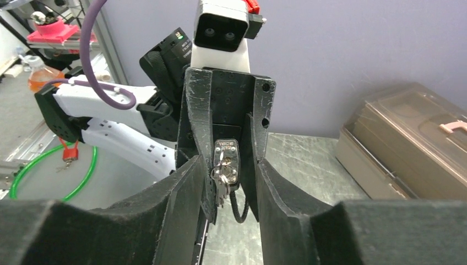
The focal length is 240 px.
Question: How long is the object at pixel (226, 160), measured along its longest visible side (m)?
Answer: Around 0.028 m.

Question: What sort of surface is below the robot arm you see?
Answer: A grey, flat surface

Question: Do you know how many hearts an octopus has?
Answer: Three

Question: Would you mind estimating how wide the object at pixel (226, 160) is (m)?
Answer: Around 0.019 m.

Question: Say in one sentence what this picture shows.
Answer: It shows another robot arm's gripper with a small shiny metal object between its fingers, seen from just behind my own black gripper fingers.

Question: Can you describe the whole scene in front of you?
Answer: A white and black robot arm reaches in front of me, with a small shiny metal object between its dark gripper fingers. My own black gripper fingers are at the bottom of the view. Behind them are a grey surface, a pale wall, a brownish case on the right, and a purple cable and a green cable on the left.

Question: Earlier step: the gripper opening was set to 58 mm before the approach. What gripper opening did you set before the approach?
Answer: 58 mm

